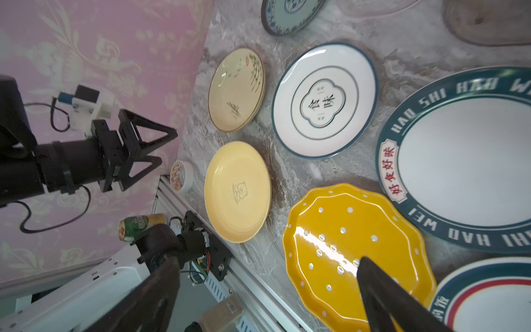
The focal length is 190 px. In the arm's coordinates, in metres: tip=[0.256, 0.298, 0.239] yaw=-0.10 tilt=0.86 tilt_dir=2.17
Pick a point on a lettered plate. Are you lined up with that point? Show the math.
Lettered plate: pixel (482, 298)
Where the gripper would land, going straight down: (358, 220)
Error right in the image ~ 0.116 m
Error up in the image ~ -0.066 m
Image right, in the arm's axes = (cos(yaw), sin(yaw)) = (cos(-0.10), sin(-0.10)) = (0.995, -0.100)
Image up, in the arm's axes = (-sin(yaw), cos(yaw)) = (0.100, 0.995)
Move = error right * image right + error up * image up = 0.116 * (0.995, -0.100) + (-0.066) * (0.100, 0.995) = (0.109, -0.077) m
Target = tip + move = (0.256, 0.298) + (0.109, -0.077) = (0.365, 0.221) m
Length of the move = sqrt(0.109**2 + (-0.077)**2) = 0.133 m
Lined up (within 0.02 m)? 0.133 >= 0.02, so no
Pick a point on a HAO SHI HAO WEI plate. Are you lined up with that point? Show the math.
HAO SHI HAO WEI plate: pixel (454, 156)
Where the gripper would land, going straight down: (358, 220)
Error right in the image ~ 0.109 m
Error up in the image ~ 0.077 m
Image right, in the arm's axes = (cos(yaw), sin(yaw)) = (cos(-0.10), sin(-0.10)) = (0.995, -0.100)
Image up, in the arm's axes = (-sin(yaw), cos(yaw)) = (0.100, 0.995)
Move = error right * image right + error up * image up = 0.109 * (0.995, -0.100) + 0.077 * (0.100, 0.995) = (0.116, 0.066) m
Target = tip + move = (0.256, 0.298) + (0.116, 0.066) = (0.372, 0.364) m
Length of the move = sqrt(0.116**2 + 0.066**2) = 0.133 m
Lined up (within 0.02 m)? 0.133 >= 0.02, so no
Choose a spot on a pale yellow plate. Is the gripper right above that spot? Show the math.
Pale yellow plate: pixel (236, 181)
Where the gripper would land, going straight down: (358, 220)
Error right in the image ~ -0.254 m
Error up in the image ~ 0.061 m
Image right, in the arm's axes = (cos(yaw), sin(yaw)) = (cos(-0.10), sin(-0.10)) = (0.995, -0.100)
Image up, in the arm's axes = (-sin(yaw), cos(yaw)) = (0.100, 0.995)
Move = error right * image right + error up * image up = -0.254 * (0.995, -0.100) + 0.061 * (0.100, 0.995) = (-0.247, 0.086) m
Target = tip + move = (0.256, 0.298) + (-0.247, 0.086) = (0.009, 0.384) m
Length of the move = sqrt((-0.247)**2 + 0.086**2) = 0.262 m
Lined up (within 0.02 m)? 0.262 >= 0.02, so no
